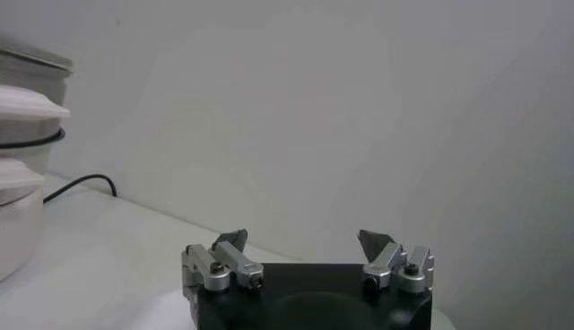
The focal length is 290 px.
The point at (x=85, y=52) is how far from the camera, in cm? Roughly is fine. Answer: 57
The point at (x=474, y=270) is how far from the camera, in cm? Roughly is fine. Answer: 46
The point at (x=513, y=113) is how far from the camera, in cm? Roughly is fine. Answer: 42
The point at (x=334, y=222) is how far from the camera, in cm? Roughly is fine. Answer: 50
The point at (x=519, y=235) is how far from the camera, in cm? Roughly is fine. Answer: 44
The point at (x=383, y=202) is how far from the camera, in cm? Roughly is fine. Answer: 48
